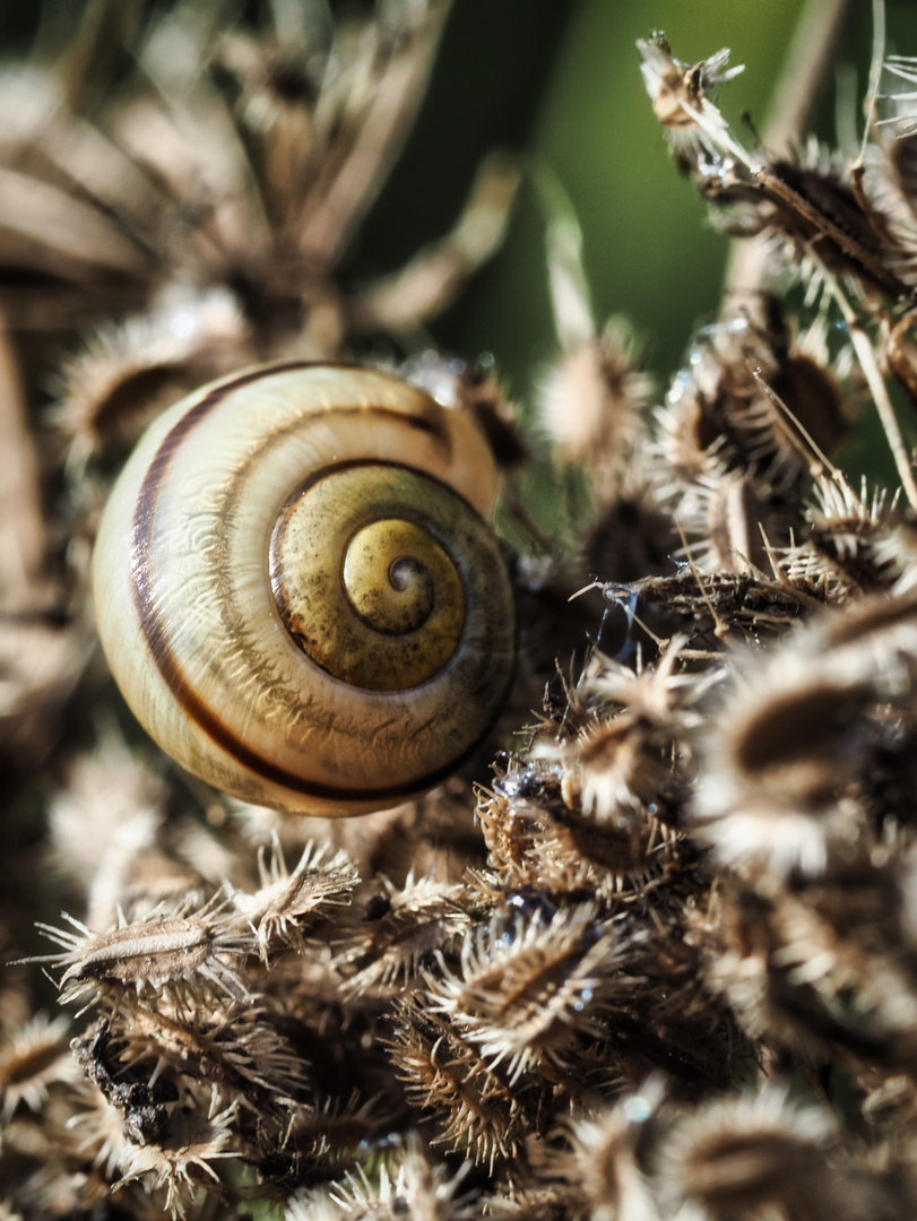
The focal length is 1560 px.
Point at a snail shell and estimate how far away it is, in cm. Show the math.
Pixel: (309, 586)
Edge pixels: (254, 370), (361, 810)
Size in pixels = √((361 - 254)² + (810 - 370)²) = 453 px
Actual size ≈ 1.4 cm
Distance from the camera = focal length × actual size / size in pixels = 1560 × 1.4 / 453 = 4.8 cm
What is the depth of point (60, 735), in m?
0.072
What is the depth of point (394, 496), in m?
0.051
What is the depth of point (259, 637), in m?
0.049
